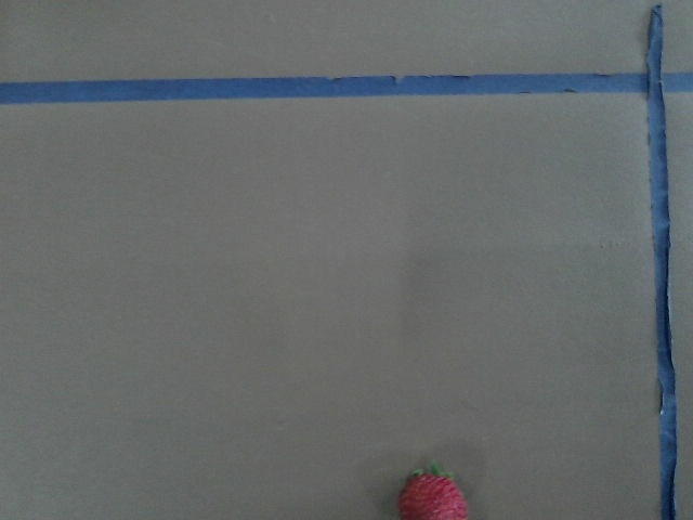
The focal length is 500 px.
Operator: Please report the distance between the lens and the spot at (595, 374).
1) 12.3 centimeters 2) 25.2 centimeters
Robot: 2)
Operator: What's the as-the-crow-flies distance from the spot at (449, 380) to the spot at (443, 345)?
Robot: 1.8 centimeters
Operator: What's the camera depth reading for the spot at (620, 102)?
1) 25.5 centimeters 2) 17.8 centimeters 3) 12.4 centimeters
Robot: 1)
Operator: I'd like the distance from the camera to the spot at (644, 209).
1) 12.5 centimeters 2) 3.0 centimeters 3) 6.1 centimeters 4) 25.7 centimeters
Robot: 4)
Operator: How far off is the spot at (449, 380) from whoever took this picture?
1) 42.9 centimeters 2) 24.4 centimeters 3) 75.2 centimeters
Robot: 2)
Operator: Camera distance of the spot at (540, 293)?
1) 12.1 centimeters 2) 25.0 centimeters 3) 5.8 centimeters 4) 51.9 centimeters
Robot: 2)
